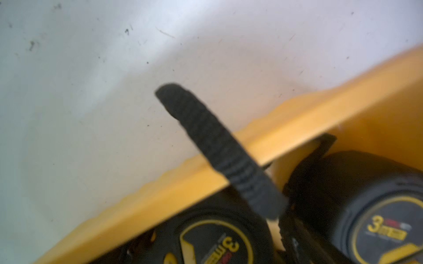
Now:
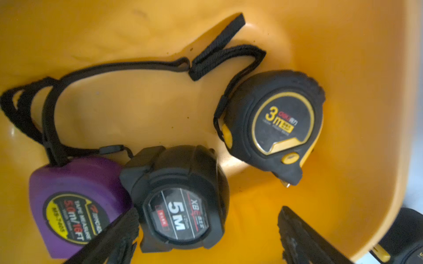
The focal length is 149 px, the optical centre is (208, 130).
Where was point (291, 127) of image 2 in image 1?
[404, 233]
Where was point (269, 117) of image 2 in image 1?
[372, 228]
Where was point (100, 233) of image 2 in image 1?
moved
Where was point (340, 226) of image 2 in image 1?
out of view
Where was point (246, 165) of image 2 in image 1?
hidden
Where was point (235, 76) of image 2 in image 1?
[300, 162]
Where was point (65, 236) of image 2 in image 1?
out of view
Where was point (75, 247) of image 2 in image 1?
out of view
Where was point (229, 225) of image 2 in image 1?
out of view
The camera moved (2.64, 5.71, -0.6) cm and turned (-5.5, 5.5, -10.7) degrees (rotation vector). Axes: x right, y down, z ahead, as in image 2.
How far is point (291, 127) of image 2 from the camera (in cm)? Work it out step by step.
Match in image 1: (404, 233)
Lens distortion: small, but non-square pixels can throw off triangulation
Estimated depth ≈ 9.1 cm
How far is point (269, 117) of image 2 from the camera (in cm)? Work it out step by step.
Match in image 1: (372, 228)
Lens distortion: small, but non-square pixels can throw off triangulation
Estimated depth ≈ 8.8 cm
